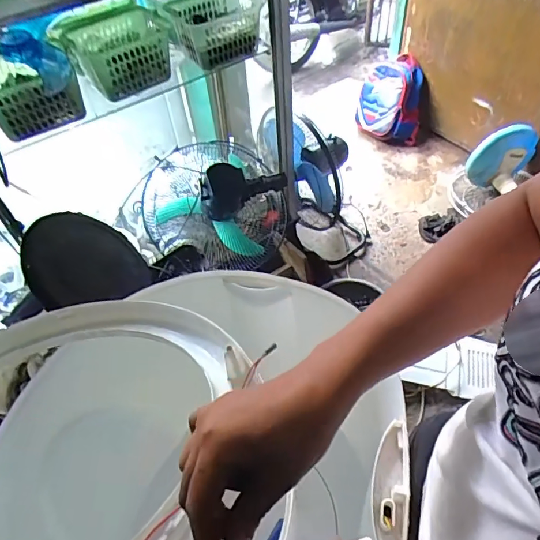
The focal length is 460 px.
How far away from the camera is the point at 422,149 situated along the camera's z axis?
2056 millimetres

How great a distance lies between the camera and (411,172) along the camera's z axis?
78.39 inches

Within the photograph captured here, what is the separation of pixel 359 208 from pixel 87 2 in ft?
3.913

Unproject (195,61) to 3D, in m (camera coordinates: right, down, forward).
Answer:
(-0.179, -0.507, 1.124)

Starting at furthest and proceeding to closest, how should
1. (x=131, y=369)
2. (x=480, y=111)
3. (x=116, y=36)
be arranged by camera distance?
(x=480, y=111)
(x=116, y=36)
(x=131, y=369)

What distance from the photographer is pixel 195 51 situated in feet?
3.540

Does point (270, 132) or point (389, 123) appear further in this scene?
point (389, 123)

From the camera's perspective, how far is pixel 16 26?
0.946m

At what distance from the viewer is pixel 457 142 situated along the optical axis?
6.556 ft

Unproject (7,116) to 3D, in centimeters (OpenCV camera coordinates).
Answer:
(-50.5, -29.5, 90.7)

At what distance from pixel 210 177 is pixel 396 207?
96.3 cm

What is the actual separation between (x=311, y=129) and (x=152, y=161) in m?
0.660

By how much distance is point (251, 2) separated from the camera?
1.126m

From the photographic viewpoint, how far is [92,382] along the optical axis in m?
0.681

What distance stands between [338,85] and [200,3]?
4.980 feet

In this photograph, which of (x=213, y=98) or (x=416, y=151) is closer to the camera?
(x=213, y=98)

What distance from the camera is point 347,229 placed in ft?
5.829

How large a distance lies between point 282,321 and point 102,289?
0.511 meters

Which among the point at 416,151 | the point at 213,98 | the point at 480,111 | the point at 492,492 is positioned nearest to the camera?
the point at 492,492

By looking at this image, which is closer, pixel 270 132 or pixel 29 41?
pixel 29 41

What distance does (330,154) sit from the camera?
149.2cm

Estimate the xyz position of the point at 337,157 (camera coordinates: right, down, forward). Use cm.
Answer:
(22.7, -37.5, 150.9)

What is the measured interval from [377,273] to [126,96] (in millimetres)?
1024
